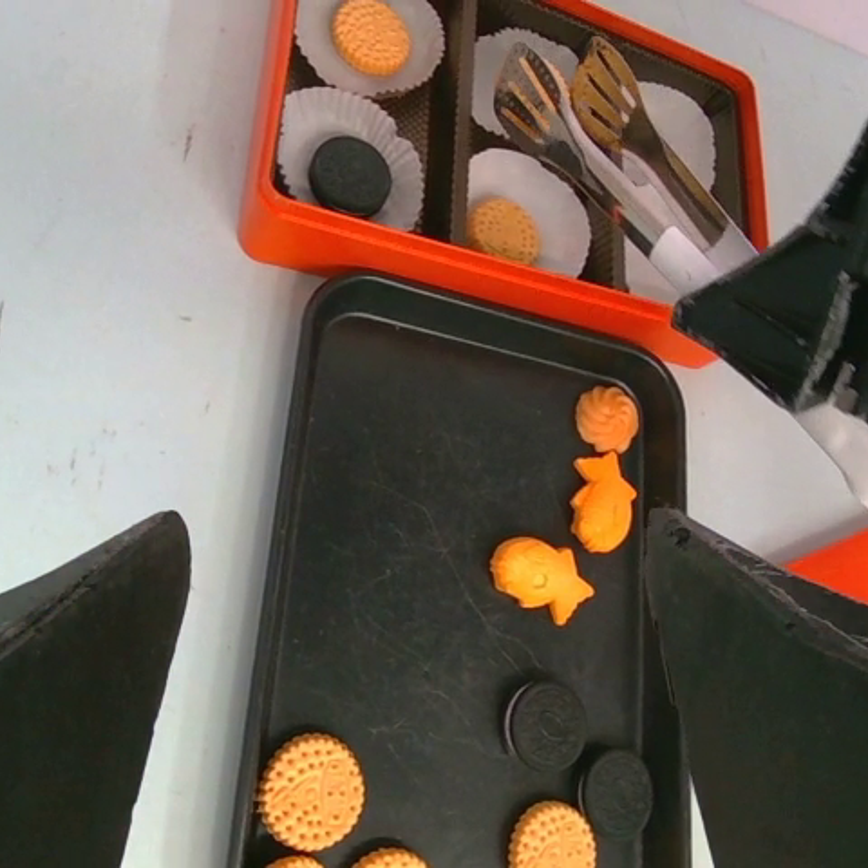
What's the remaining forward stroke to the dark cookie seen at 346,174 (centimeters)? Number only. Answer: 30.0
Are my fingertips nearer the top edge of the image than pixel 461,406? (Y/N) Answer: N.
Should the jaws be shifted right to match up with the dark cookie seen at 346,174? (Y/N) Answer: N.
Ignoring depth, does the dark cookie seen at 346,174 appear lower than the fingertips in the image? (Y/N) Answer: N.
